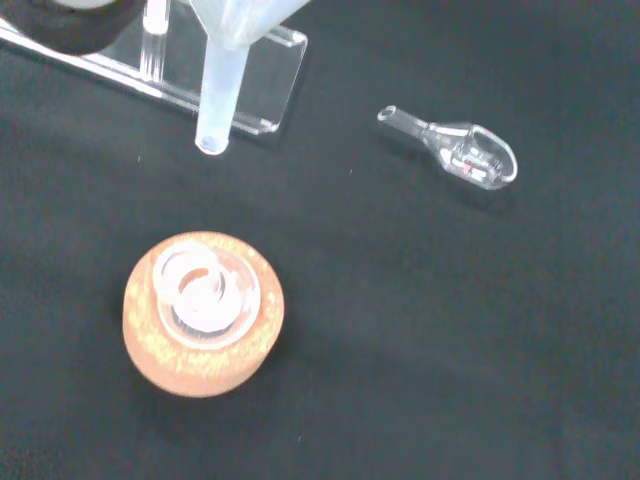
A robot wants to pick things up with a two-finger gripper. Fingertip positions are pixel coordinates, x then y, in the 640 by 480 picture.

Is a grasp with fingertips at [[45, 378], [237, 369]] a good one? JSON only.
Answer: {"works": false, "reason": "finger_hits_object"}

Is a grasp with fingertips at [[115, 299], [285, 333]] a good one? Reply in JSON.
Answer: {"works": true}

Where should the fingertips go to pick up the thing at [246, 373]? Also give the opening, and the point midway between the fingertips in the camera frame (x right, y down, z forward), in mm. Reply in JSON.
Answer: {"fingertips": [[118, 287], [281, 344]], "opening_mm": 90, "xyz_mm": [-64, 40, 322]}

